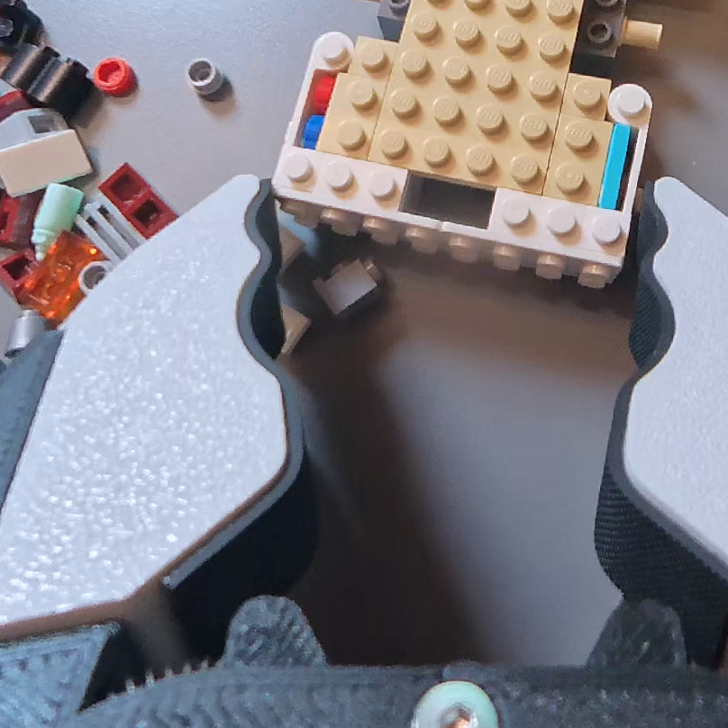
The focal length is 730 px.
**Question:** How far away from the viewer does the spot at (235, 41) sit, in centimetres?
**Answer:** 15.6 centimetres

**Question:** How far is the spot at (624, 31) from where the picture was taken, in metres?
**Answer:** 0.128 metres

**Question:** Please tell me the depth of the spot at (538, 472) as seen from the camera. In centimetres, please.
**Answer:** 13.8 centimetres

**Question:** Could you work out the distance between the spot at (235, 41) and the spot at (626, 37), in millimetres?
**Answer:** 85 millimetres

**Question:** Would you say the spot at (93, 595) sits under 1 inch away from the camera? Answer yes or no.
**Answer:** No

